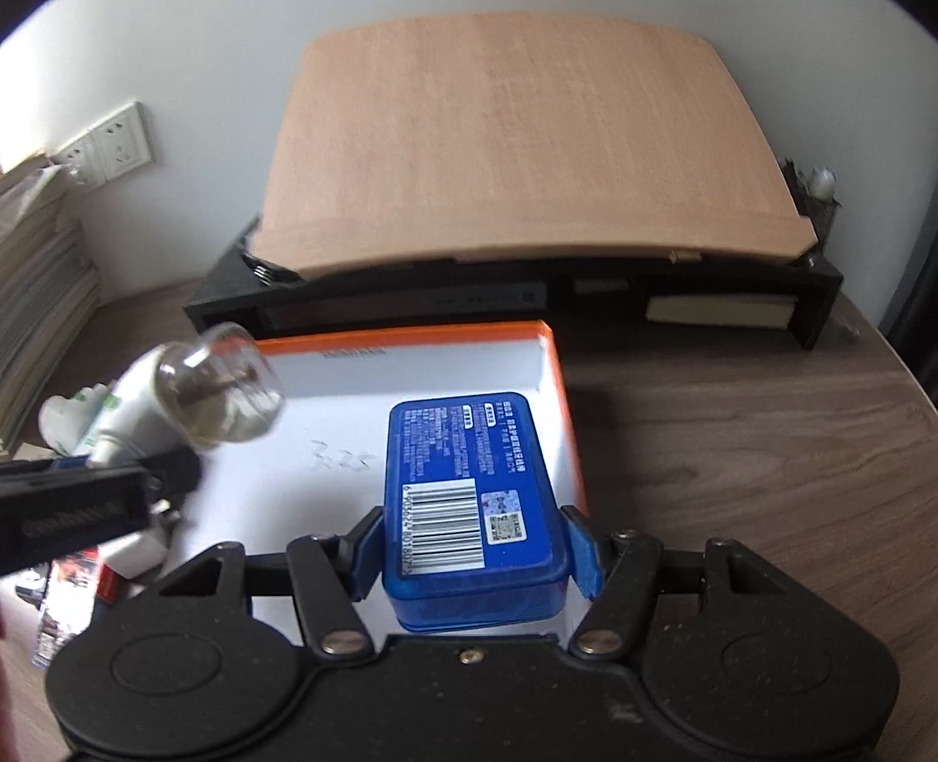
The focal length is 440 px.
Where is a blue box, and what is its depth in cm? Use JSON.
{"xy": [476, 551], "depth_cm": 11.4}
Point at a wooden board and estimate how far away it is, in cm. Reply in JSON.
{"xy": [483, 136], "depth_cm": 24.8}
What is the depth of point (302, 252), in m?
0.225
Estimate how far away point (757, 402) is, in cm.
25.4
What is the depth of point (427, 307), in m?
0.322
